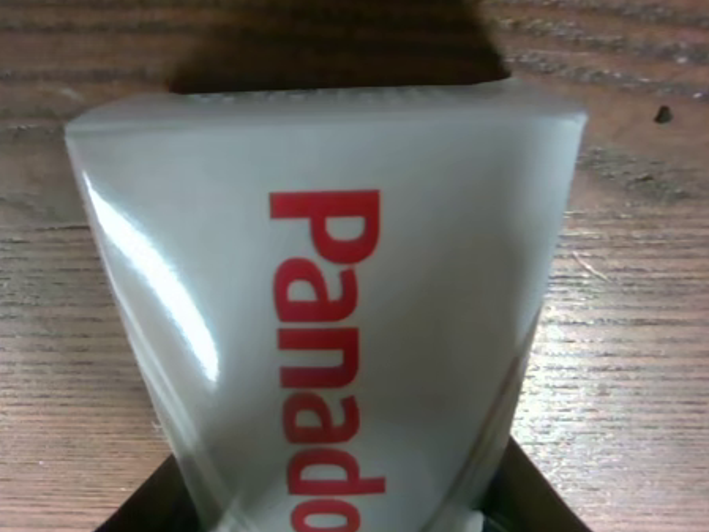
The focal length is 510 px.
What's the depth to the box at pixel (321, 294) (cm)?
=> 5.9 centimetres from the camera.
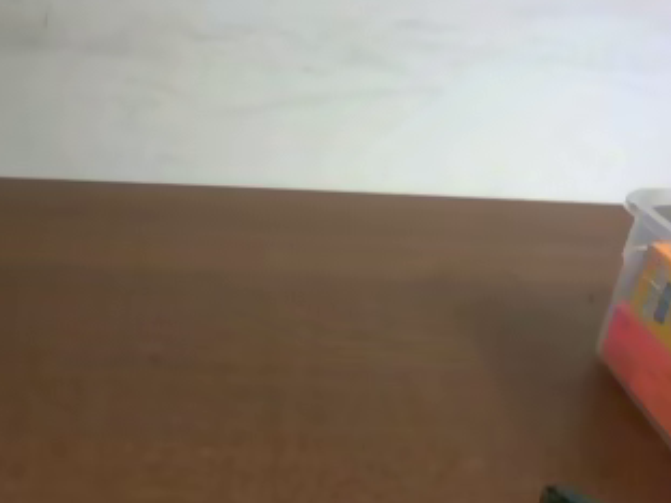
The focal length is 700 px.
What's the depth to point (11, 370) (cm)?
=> 36.6 centimetres from the camera.
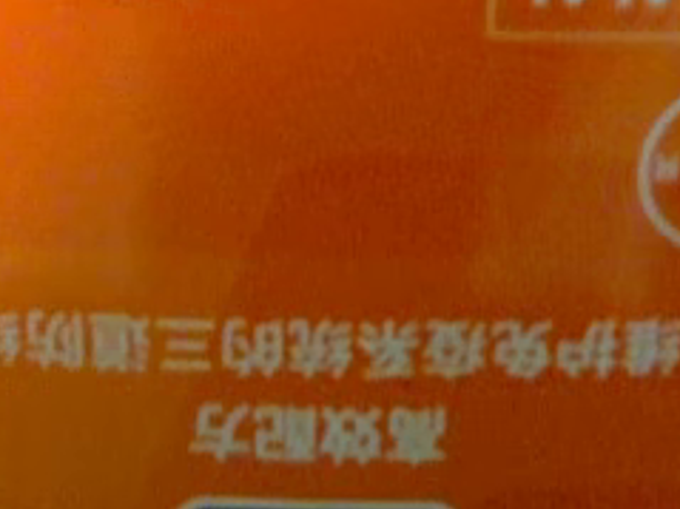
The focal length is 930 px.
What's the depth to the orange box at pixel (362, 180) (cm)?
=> 4.5 centimetres from the camera.
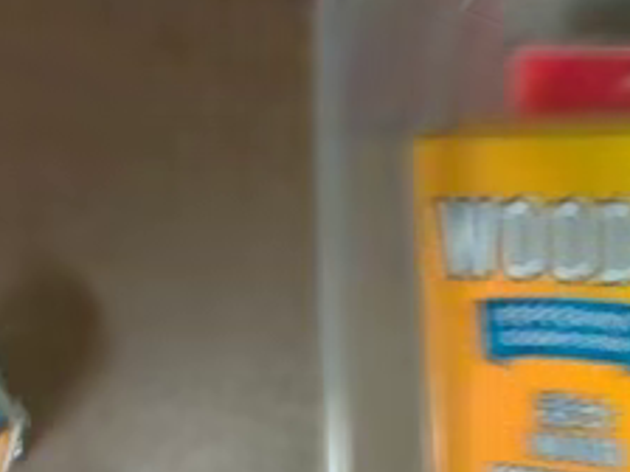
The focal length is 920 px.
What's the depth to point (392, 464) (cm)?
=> 26.9 centimetres from the camera.
